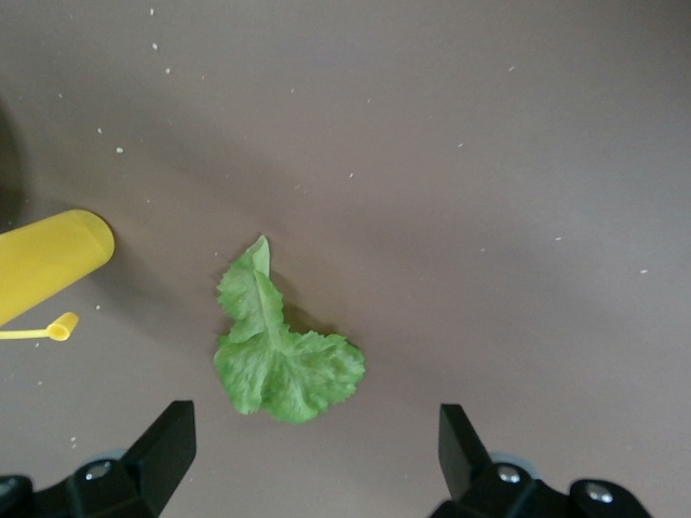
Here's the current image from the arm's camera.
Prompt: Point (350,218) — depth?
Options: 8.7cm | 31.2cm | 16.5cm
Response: 31.2cm

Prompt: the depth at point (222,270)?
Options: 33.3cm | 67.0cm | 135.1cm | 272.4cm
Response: 33.3cm

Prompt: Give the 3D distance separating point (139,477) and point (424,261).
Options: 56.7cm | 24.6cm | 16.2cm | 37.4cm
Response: 24.6cm

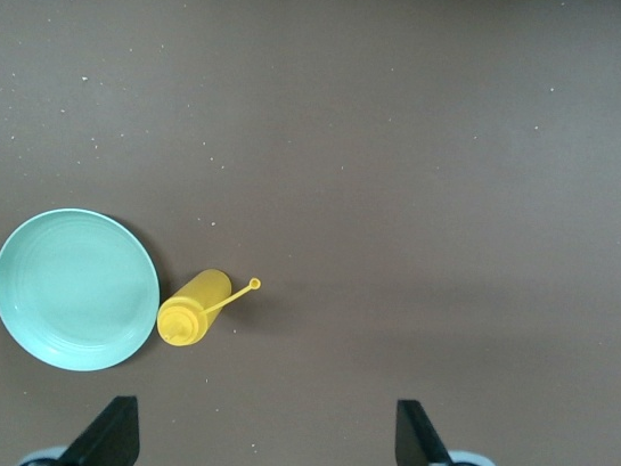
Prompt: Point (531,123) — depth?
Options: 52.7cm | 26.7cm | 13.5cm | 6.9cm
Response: 52.7cm

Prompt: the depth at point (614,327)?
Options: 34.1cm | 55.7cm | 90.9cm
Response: 55.7cm

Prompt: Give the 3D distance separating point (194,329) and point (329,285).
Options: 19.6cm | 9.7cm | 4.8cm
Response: 19.6cm

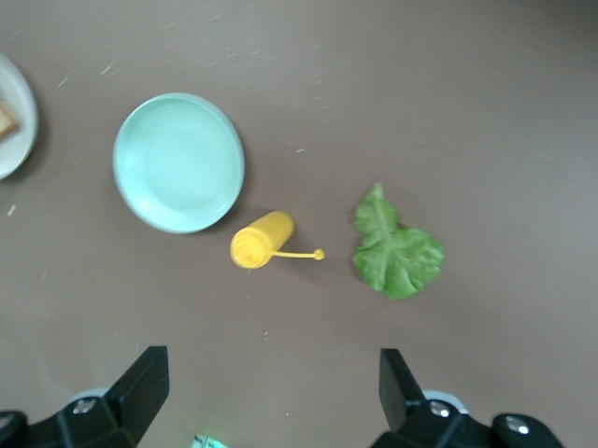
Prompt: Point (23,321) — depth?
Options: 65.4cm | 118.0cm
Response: 65.4cm

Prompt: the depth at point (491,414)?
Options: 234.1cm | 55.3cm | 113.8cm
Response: 55.3cm

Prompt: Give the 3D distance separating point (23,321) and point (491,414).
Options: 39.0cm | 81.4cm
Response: 81.4cm

